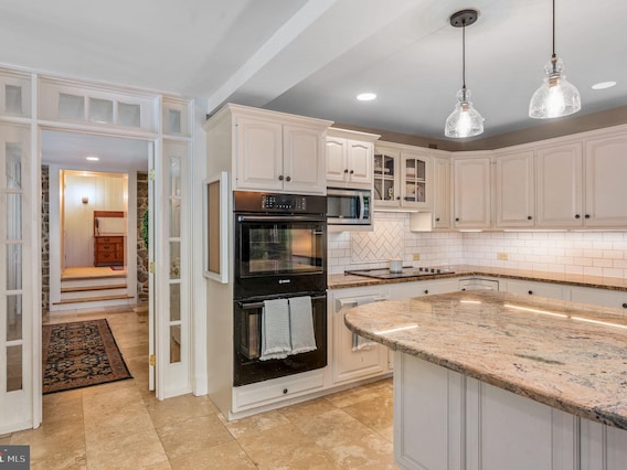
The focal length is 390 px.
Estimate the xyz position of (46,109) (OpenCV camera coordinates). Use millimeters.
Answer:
(-1932, -908, 2783)

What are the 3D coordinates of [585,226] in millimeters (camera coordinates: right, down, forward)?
(2508, -77, 3632)

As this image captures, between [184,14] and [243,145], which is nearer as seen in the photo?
[184,14]

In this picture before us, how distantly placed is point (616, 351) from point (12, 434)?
137 inches

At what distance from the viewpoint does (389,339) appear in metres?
1.50

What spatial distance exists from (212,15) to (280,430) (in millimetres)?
2619

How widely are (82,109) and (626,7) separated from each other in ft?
11.4

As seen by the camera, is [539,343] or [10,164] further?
[10,164]

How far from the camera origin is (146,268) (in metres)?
6.89

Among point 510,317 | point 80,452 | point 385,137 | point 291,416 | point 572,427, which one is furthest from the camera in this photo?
point 385,137

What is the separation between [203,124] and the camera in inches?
130

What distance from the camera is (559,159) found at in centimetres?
382

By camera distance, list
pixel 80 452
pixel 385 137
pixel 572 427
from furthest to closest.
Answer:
pixel 385 137 > pixel 80 452 > pixel 572 427

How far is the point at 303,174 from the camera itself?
3.02 meters

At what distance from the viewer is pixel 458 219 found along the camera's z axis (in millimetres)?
4499

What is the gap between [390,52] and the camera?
2.44 meters

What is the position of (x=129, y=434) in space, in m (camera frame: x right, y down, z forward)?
(-1.26, 1.36, 2.64)

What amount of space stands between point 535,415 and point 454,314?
58 cm

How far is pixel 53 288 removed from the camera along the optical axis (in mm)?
6212

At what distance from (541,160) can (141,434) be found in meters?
4.28

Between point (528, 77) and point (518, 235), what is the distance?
206 cm

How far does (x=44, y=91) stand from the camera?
2.77 meters

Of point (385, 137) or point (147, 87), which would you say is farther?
point (385, 137)
